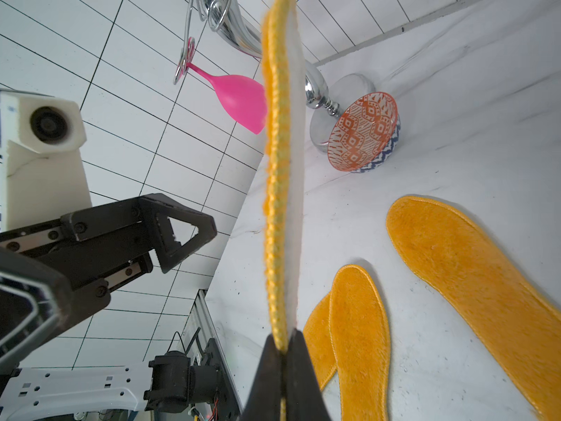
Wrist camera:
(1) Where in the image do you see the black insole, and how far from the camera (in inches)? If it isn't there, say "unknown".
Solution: unknown
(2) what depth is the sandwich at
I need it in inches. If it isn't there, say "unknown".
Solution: unknown
(3) How far off is the orange patterned bowl from whoever took this picture, in inches? If it isn't there, say "unknown".
Solution: The distance between the lens and the orange patterned bowl is 15.4 inches.
